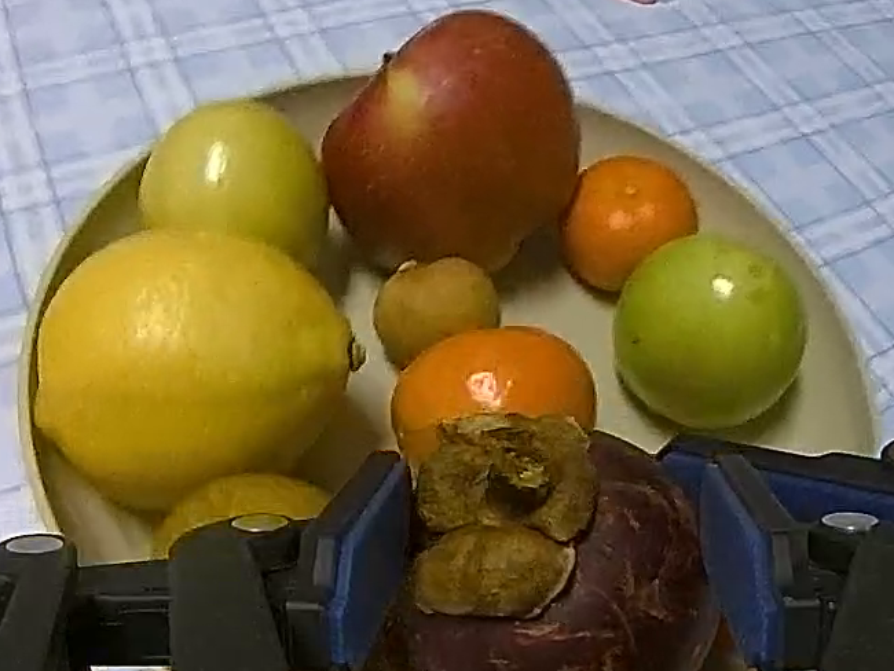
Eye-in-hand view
Suppose the image is rotated 180 degrees. Which of the red apple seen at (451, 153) or the smooth oval orange seen at (513, 370) would end up nearer the bottom edge?
The red apple

A caption banner slides in from one edge of the photo. From which edge, top or bottom, must it come to cover the smooth oval orange seen at (513, 370) before the red apple?
Bottom

